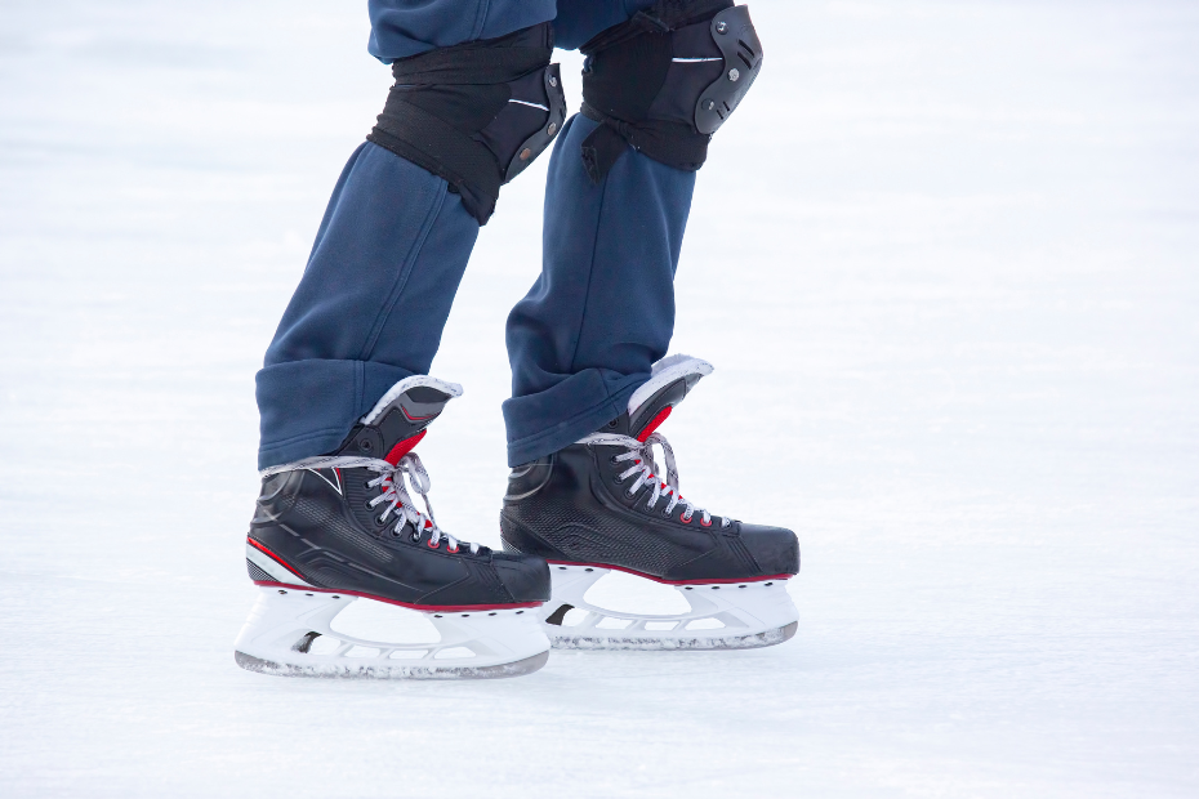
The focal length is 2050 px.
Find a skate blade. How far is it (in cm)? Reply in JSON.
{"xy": [391, 670], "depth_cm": 193.9}
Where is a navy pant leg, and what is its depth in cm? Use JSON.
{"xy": [594, 295], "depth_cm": 214.7}
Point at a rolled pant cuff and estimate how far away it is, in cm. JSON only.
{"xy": [316, 405], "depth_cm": 191.3}
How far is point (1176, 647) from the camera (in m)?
2.030
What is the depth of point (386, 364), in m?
1.938
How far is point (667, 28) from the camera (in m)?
2.116
